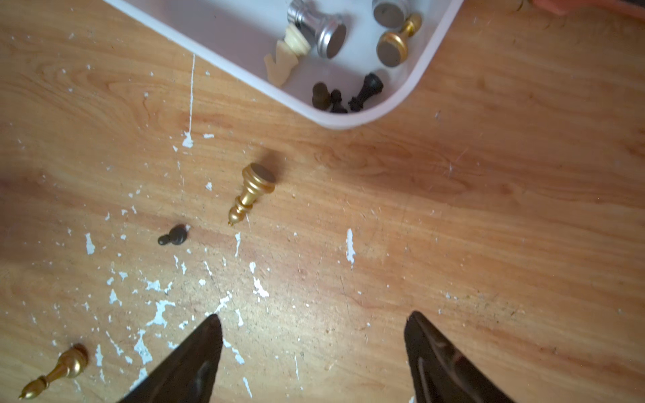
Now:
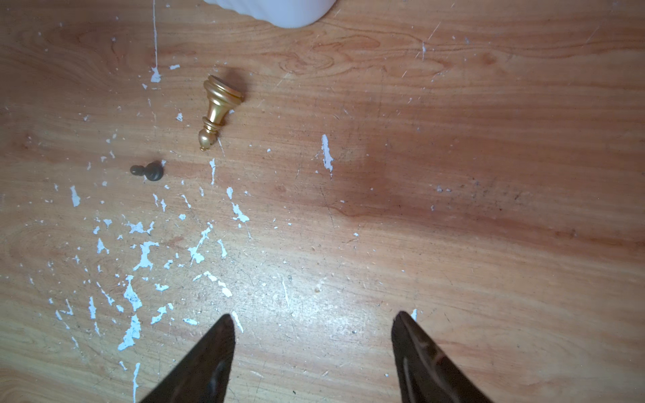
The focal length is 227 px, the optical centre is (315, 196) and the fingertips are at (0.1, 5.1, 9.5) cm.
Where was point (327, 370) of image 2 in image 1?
out of view
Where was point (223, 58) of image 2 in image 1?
[260, 137]
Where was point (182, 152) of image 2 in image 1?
[208, 221]
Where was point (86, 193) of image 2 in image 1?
[102, 243]
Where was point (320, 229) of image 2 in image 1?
[336, 314]
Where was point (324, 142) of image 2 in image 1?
[349, 236]
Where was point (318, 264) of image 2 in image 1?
[330, 346]
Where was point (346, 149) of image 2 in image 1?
[368, 246]
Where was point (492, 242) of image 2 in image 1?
[486, 348]
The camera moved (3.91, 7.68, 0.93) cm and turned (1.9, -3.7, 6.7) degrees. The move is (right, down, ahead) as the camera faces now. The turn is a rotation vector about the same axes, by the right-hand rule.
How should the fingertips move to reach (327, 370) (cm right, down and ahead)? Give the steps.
Same point in image 1: out of view, so can't triangulate
Depth: about 19.0 cm
Right of the camera: about 1.0 cm
Down from the camera: about 13.7 cm
Offset = (right, down, depth) - fingertips = (1.0, 13.7, 19.0) - (0.1, 5.1, 9.5) = (0.9, 8.6, 9.5) cm
Between the fingers? no
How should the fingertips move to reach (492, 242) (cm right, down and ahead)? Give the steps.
Same point in image 1: (486, 348)
Lens distortion: small, but non-square pixels can throw off triangulation
Depth: about 17.0 cm
Right of the camera: about 13.3 cm
Down from the camera: about 3.2 cm
Offset = (right, down, depth) - fingertips = (13.3, 3.2, 17.0) - (0.1, 5.1, 9.5) = (13.2, -1.9, 7.5) cm
Between the fingers? no
